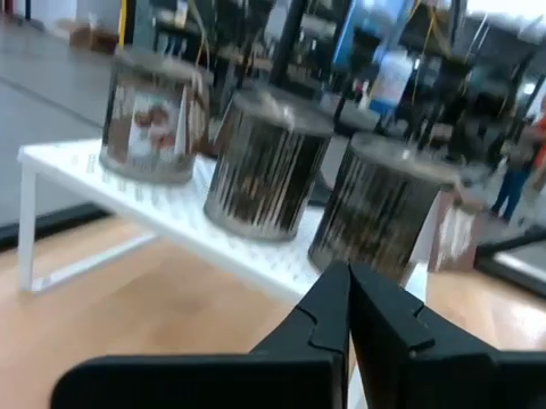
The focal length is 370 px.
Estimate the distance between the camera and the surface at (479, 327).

500 mm or so.

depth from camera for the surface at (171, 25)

The camera is 4185 mm from the surface at (171, 25).

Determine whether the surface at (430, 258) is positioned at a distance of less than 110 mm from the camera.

no

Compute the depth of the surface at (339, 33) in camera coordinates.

Looks like 1119 mm.

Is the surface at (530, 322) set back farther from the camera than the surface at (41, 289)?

yes

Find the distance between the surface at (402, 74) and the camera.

Roughly 1202 mm.

